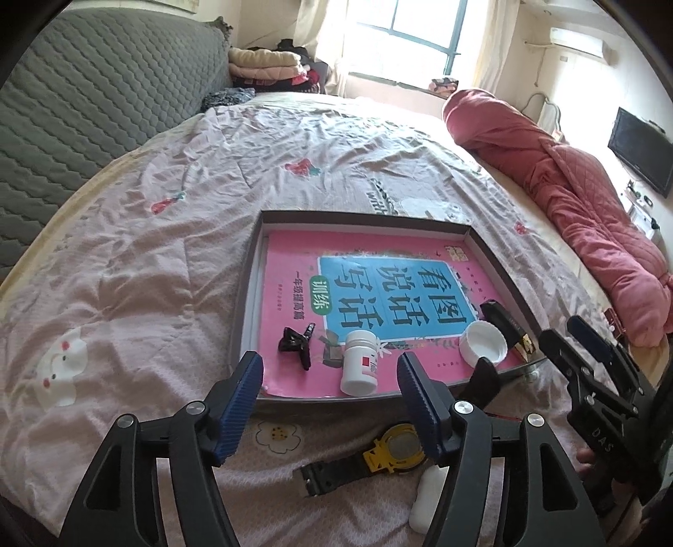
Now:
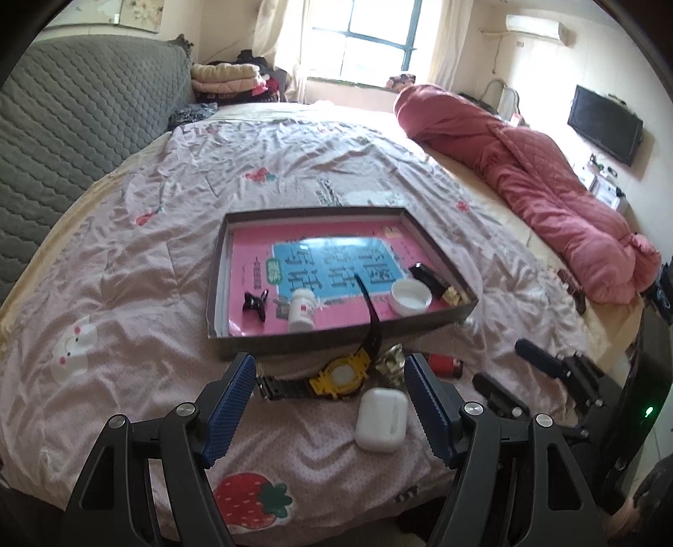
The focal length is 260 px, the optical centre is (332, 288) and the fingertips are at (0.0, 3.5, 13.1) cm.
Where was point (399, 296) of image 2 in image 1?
[472, 342]
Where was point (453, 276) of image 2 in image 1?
[525, 319]
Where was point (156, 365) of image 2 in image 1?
[159, 411]
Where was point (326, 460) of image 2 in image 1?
[372, 545]
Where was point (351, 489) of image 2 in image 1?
out of view
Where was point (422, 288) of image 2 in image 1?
[496, 334]
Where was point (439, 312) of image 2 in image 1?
[515, 367]
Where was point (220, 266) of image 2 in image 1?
[250, 281]
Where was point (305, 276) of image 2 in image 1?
[360, 305]
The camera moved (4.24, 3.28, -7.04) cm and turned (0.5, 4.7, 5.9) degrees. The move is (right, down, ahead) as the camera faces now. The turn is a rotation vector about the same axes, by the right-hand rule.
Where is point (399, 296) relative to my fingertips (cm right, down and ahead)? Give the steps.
Same point in image 1: (472, 342)
Lens distortion: too large to triangulate
Depth ≈ 30.0 cm
Right of the camera ≈ 7.9 cm
Down from the camera ≈ 0.9 cm
Offset = (right, down, depth) - fingertips = (7.9, 0.9, 30.0) - (0.0, 3.5, 13.1) = (7.9, -2.6, 16.9) cm
Would closing now pinch that exact spot? no
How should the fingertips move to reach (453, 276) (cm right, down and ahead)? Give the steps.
Same point in image 1: (525, 319)
Lens distortion: too large to triangulate
Depth ≈ 32.8 cm
Right of the camera ≈ 16.5 cm
Down from the camera ≈ -1.7 cm
Offset = (right, down, depth) - fingertips = (16.5, -1.7, 32.8) - (0.0, 3.5, 13.1) = (16.5, -5.2, 19.7) cm
Would closing now pinch that exact spot? no
